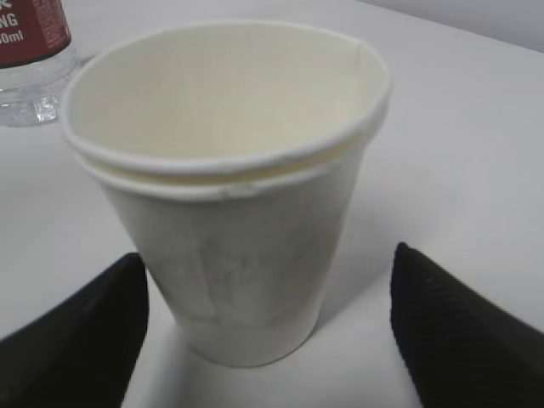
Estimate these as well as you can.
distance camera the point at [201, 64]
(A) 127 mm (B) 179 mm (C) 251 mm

A

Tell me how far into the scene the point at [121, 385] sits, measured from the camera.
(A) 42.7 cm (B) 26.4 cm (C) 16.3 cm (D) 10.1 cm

D

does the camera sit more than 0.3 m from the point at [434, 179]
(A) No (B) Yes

A

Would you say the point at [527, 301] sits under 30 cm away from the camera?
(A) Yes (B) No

A

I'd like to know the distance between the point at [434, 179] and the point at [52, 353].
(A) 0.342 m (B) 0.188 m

B

